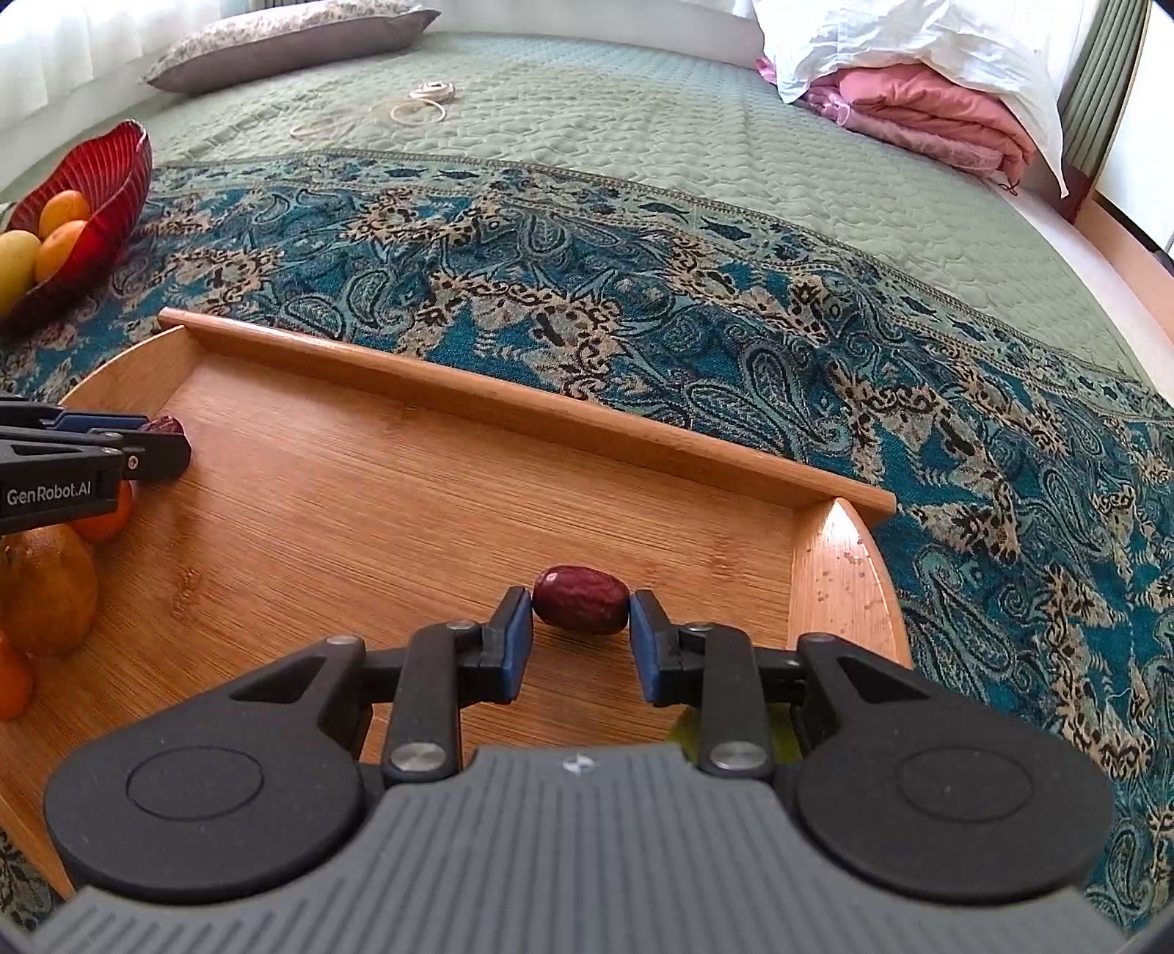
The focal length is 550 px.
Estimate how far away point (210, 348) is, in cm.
23.5
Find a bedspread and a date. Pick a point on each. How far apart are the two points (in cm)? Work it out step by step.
Bedspread: at (734, 147), depth ≈ 56.0 cm
Date: at (580, 599), depth ≈ 14.6 cm
Gap across the image ≈ 45.9 cm
Depth gap = 56.0 - 14.6 = 41.4 cm
Distance = √(gap across the image² + depth gap²) = √(45.9² + 41.4²) = 61.8 cm
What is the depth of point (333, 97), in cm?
61.0
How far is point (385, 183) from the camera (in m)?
0.391
